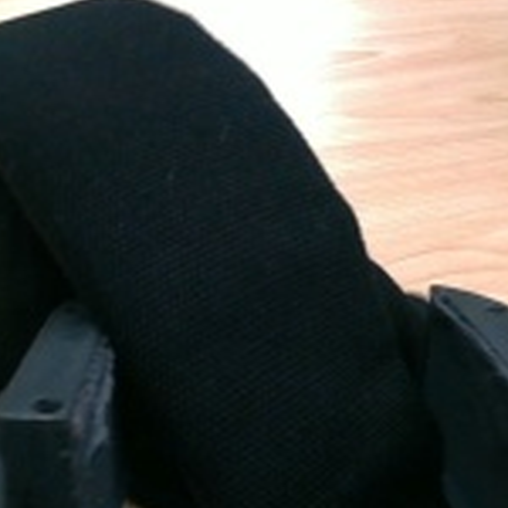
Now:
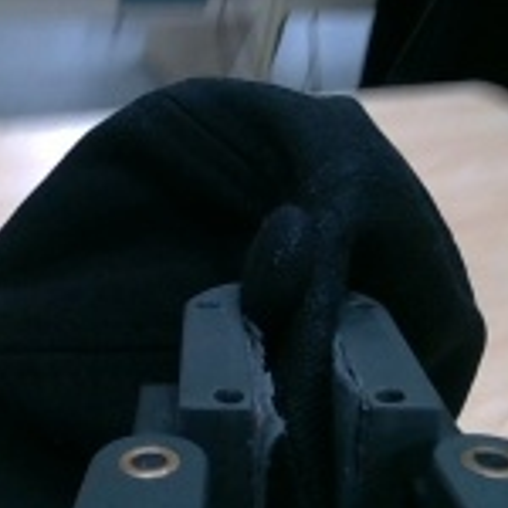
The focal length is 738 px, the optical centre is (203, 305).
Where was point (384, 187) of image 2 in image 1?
moved
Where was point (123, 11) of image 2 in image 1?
out of view
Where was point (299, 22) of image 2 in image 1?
out of view
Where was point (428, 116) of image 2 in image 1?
out of view
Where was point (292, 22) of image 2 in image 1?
out of view
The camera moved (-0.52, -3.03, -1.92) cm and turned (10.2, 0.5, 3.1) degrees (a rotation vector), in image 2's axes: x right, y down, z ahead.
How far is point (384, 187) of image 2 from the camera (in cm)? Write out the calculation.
In image 1: it moved, so can't triangulate
Estimated depth ≈ 12.4 cm
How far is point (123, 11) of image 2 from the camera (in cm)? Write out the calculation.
In image 1: out of view, so can't triangulate
Estimated depth ≈ 150.2 cm
